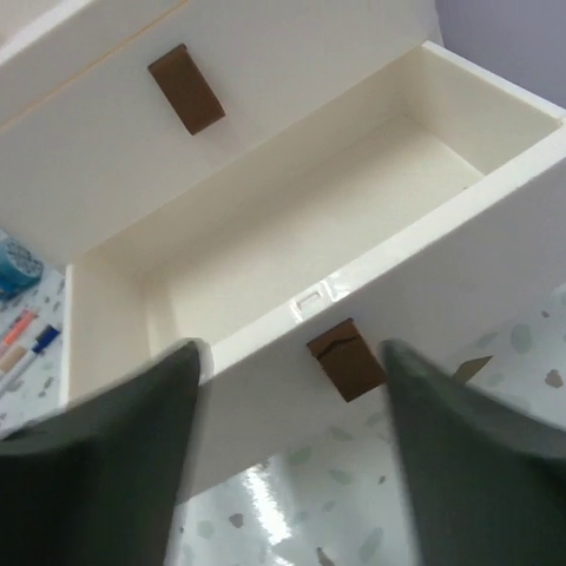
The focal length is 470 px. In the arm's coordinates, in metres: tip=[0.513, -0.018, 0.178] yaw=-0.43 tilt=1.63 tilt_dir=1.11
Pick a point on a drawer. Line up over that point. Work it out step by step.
Drawer: at (408, 159)
Going straight down, the gripper lands at: (415, 501)
Gap right in the image ~ 0.050 m
Gap up in the image ~ 0.164 m
Image right, in the arm's axes = (cos(yaw), sin(yaw)) = (cos(-0.43), sin(-0.43)) = (0.909, -0.417)
Image up, in the arm's axes = (-sin(yaw), cos(yaw)) = (0.417, 0.909)
Move = gap right * image right + gap up * image up = 0.050 * (0.909, -0.417) + 0.164 * (0.417, 0.909) = (0.114, 0.128) m
Target = tip + move = (0.513, -0.018) + (0.114, 0.128) = (0.627, 0.110) m
Distance to move = sqrt(0.114**2 + 0.128**2) = 0.171 m
Lined up before the move (within 0.02 m)? 0.171 >= 0.02, so no
